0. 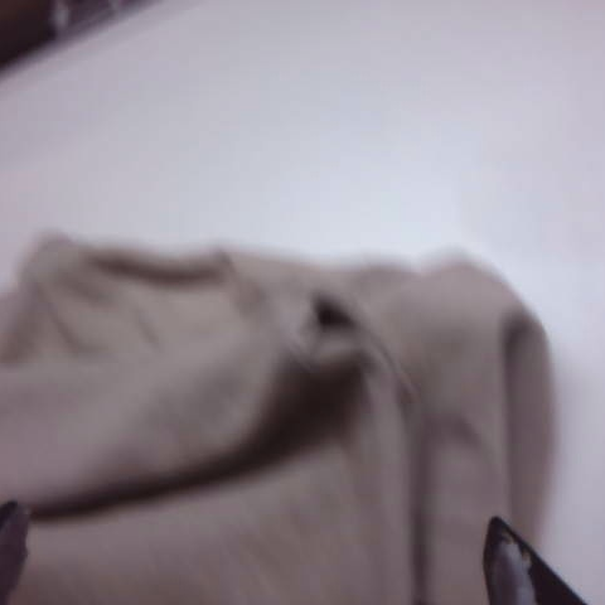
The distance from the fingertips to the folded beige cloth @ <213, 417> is 7.0 cm.
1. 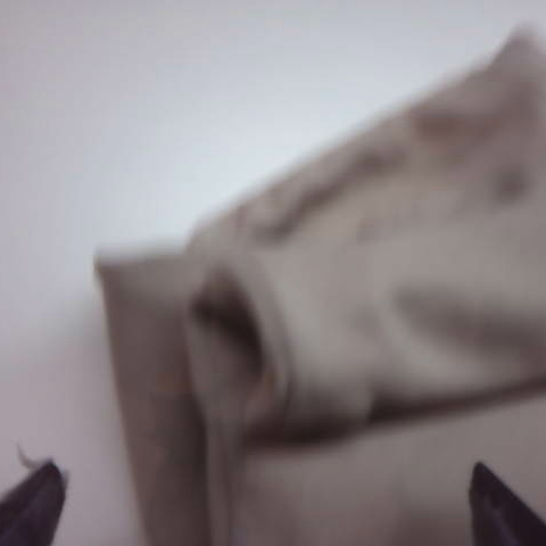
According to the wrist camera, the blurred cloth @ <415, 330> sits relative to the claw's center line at 0.8 cm up.
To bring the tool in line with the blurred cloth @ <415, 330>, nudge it right.
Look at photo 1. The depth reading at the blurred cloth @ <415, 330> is 12.3 cm.
